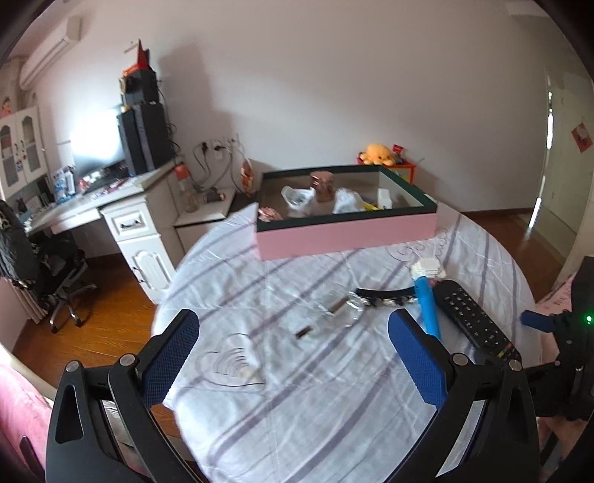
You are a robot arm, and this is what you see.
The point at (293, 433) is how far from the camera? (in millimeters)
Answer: roughly 131 mm
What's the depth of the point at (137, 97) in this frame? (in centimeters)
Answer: roughly 78.3 cm
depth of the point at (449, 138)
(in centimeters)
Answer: roughly 127.6 cm
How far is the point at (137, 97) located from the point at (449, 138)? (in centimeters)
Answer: roughly 202.6 cm
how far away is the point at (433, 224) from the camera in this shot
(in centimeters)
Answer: roughly 31.1 cm
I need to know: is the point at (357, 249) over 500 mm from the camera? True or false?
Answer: false
